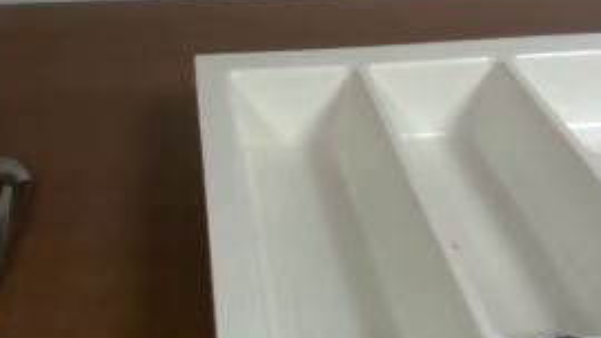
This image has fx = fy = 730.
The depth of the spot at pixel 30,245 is 0.35m.
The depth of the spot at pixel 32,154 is 0.42m.
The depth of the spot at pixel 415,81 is 0.42m.
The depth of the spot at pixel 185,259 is 0.35m.
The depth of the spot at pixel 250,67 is 0.40m.
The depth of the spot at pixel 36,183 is 0.39m.
